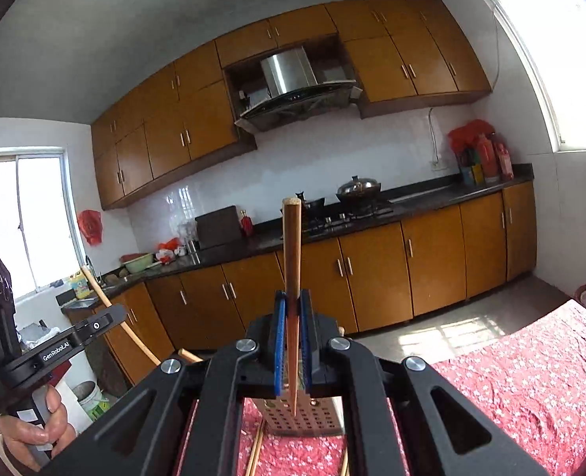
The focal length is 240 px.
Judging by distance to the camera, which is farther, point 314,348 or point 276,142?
point 276,142

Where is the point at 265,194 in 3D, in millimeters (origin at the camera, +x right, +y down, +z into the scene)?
(-230, -360, 1984)

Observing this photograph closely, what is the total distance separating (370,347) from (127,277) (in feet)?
6.91

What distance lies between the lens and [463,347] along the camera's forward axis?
1025 mm

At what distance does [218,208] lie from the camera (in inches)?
81.87

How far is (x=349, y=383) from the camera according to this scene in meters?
0.06

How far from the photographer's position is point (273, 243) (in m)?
1.52

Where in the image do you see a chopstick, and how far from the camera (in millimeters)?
[292,251], 99 millimeters

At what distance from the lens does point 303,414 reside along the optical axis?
1.002ft

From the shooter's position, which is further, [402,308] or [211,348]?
[211,348]

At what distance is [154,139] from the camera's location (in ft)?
5.43

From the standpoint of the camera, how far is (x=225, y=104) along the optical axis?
4.986 ft

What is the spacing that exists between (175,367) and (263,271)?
4.752ft

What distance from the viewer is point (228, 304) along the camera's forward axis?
1591 millimetres

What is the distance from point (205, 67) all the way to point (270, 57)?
1.695 ft

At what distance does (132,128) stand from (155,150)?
40.9cm

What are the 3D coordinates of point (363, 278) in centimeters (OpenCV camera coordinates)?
(42.7, 24.2, 141.6)

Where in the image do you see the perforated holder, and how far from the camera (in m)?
[304, 419], 0.307 m
